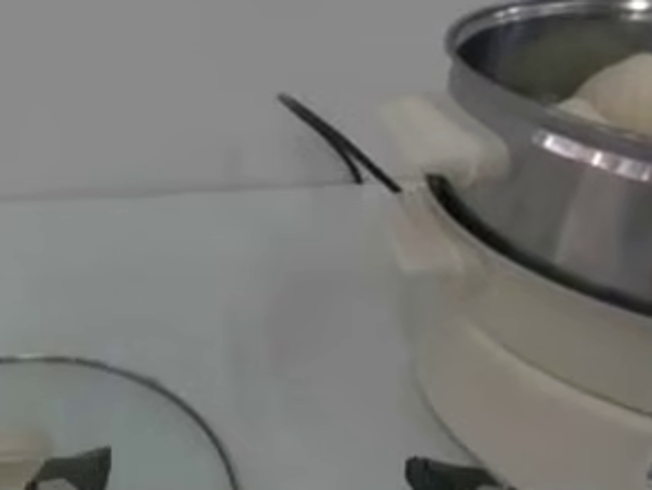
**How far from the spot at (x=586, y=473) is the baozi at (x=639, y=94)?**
Close to 219mm.

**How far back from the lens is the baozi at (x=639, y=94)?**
Around 458mm.

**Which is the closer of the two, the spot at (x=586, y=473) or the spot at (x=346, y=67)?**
It's the spot at (x=586, y=473).

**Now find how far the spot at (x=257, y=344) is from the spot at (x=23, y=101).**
Around 317mm, point to point.

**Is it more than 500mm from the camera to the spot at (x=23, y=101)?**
Yes

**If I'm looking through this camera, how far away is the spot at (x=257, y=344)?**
Roughly 536mm from the viewpoint.

